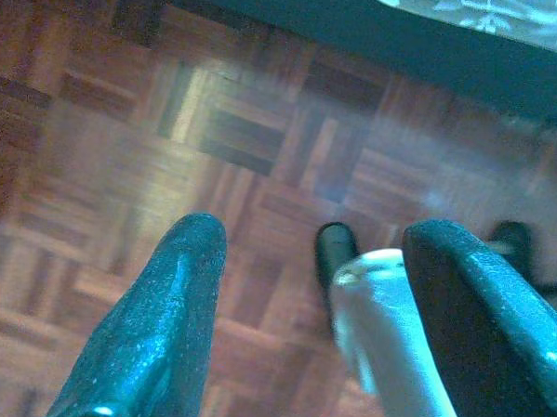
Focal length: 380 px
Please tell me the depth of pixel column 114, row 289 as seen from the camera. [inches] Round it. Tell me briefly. Somewhere near 28 inches.
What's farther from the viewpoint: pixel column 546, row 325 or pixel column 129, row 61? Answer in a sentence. It's pixel column 129, row 61.
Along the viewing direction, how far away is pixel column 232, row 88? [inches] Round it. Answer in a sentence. The depth is 25 inches.
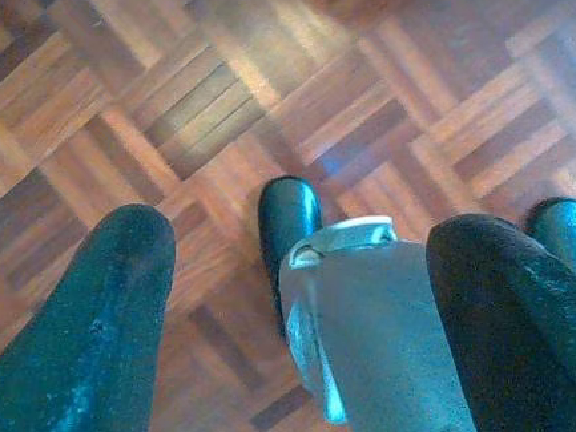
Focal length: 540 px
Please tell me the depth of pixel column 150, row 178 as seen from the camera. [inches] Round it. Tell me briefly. Somewhere near 24 inches.
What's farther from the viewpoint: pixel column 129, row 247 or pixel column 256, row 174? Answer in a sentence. It's pixel column 256, row 174.
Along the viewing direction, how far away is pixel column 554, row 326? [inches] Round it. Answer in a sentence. The depth is 3 inches.
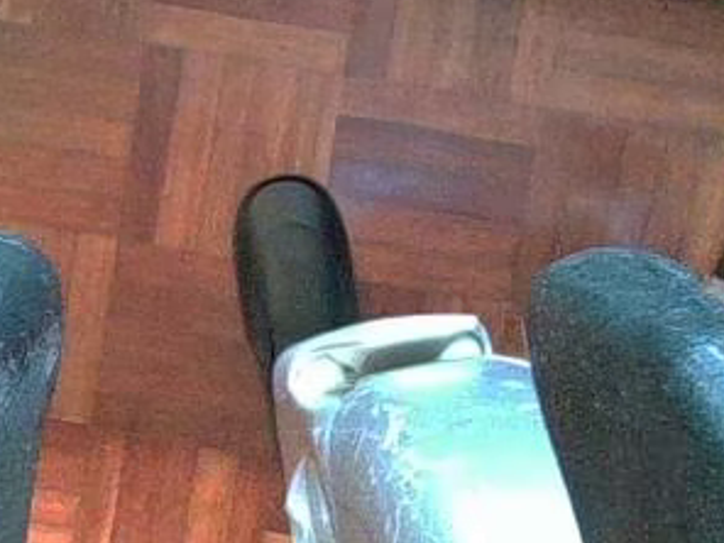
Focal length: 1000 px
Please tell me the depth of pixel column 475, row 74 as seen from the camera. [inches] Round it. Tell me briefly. Somewhere near 25 inches.
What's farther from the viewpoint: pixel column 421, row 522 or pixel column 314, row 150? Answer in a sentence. It's pixel column 314, row 150.
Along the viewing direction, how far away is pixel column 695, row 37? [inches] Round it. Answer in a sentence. The depth is 26 inches.
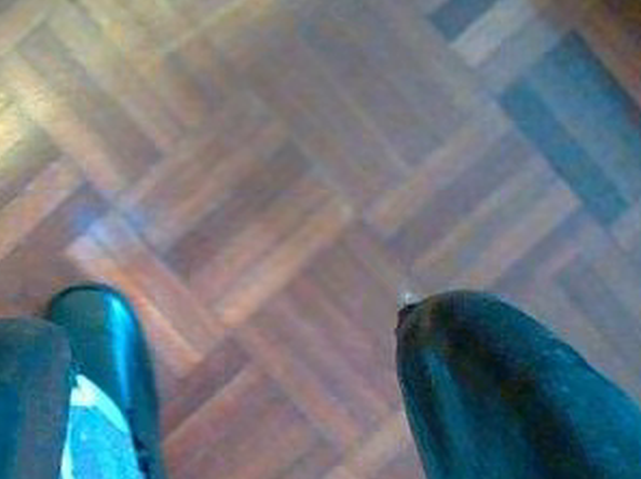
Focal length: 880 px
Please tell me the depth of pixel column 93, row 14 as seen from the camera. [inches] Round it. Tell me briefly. Somewhere near 24 inches.
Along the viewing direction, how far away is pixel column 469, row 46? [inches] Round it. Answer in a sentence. The depth is 25 inches.
